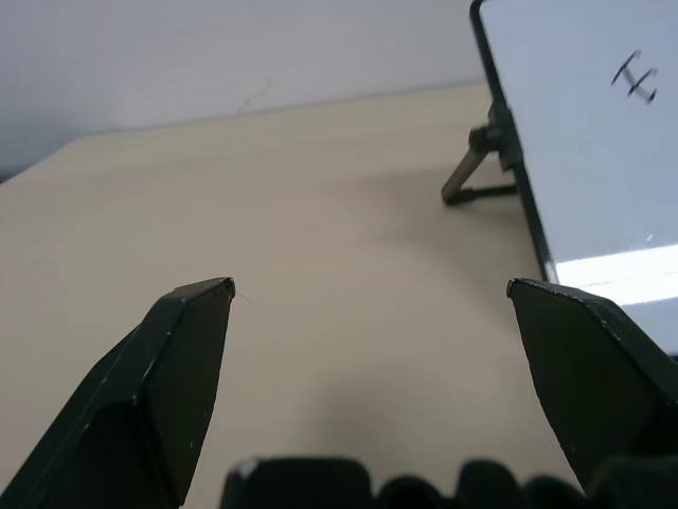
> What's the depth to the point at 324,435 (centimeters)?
15.8cm.
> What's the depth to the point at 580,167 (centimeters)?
18.3cm.
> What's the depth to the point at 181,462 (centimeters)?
7.0cm.
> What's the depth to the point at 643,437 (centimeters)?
6.2cm.
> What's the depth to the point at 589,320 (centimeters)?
7.3cm.
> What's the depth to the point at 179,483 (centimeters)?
6.9cm.
